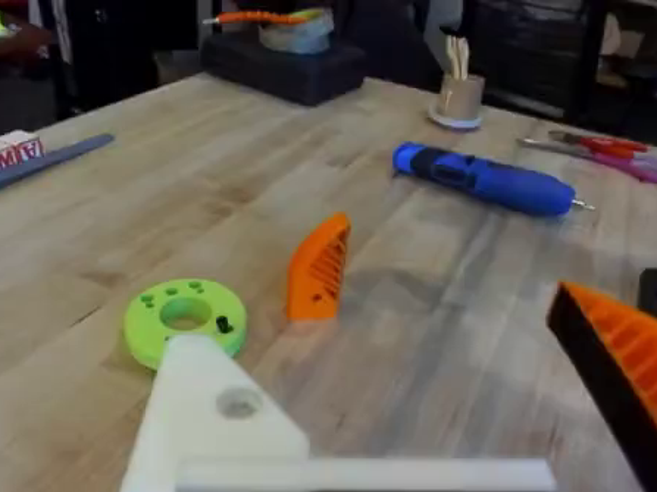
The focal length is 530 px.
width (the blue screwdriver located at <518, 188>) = 4.2 centimetres
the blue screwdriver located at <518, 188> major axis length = 24.0 centimetres
